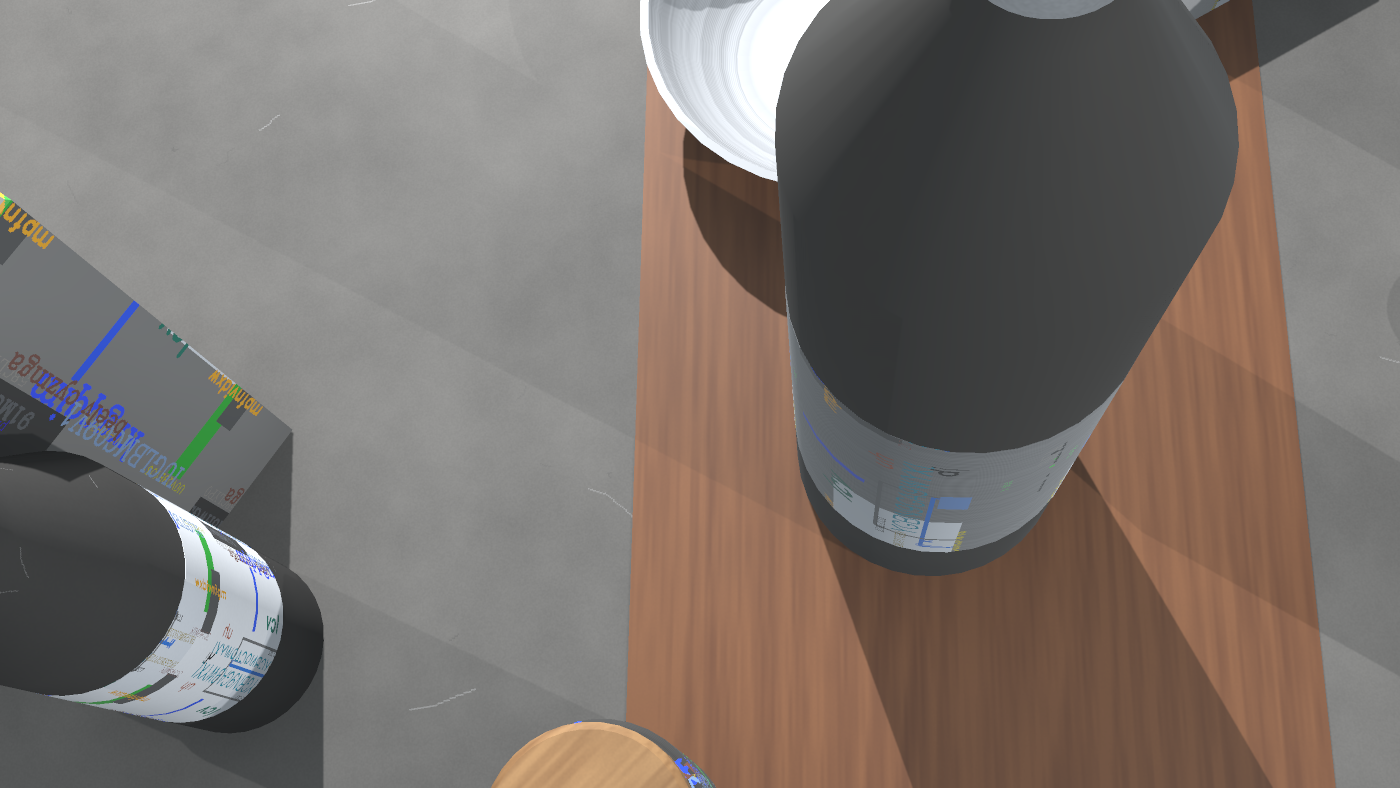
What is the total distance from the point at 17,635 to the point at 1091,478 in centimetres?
32.9

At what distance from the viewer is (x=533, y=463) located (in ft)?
1.70

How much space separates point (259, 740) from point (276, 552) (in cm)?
6.4

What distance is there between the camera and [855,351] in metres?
0.31

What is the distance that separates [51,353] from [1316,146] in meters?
0.42

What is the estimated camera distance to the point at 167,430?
458mm

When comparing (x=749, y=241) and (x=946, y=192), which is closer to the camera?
(x=946, y=192)

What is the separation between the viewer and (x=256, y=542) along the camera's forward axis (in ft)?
1.70

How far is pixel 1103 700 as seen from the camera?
1.570ft

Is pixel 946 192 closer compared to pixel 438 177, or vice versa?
pixel 946 192

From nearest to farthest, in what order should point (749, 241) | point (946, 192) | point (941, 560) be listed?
point (946, 192) → point (941, 560) → point (749, 241)

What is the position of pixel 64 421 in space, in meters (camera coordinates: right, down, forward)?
(-0.174, 0.008, 0.410)

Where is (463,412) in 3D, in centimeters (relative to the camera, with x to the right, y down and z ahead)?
(-8.3, 0.7, 52.6)

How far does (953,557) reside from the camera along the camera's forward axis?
467mm

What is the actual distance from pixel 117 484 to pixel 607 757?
142 millimetres

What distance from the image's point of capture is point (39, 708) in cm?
50.7

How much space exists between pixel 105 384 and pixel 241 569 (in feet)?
0.22

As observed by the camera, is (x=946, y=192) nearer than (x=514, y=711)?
Yes

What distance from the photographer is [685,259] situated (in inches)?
21.12

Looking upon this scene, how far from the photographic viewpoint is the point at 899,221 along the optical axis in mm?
264

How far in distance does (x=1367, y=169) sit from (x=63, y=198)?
47.8cm

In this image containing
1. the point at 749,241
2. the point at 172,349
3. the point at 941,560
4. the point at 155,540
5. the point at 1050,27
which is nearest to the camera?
the point at 1050,27

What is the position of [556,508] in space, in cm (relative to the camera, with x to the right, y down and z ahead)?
(-4.9, 3.9, 51.3)
